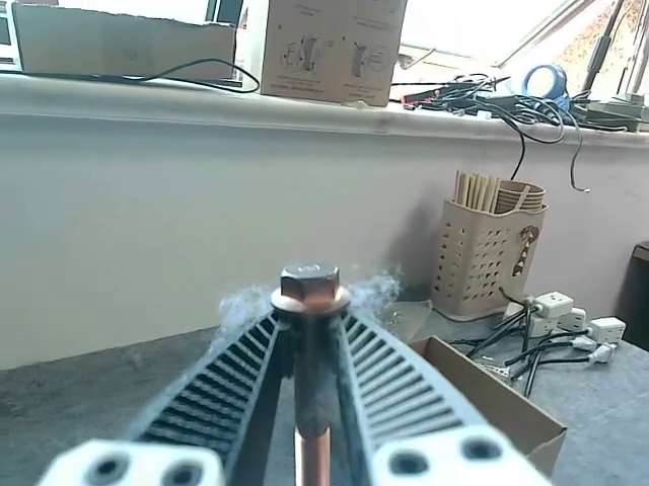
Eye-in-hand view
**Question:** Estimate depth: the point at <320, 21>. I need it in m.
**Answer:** Around 0.535 meters.

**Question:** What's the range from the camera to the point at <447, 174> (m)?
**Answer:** Maybe 0.686 meters.

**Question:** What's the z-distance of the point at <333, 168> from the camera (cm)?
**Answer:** The camera is 57.2 centimeters from the point at <333, 168>.

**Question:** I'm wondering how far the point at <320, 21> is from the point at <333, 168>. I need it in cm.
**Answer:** About 17.0 centimeters, straight-line.

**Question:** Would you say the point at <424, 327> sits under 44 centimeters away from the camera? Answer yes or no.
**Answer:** no

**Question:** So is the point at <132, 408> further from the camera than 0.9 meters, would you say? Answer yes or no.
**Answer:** no

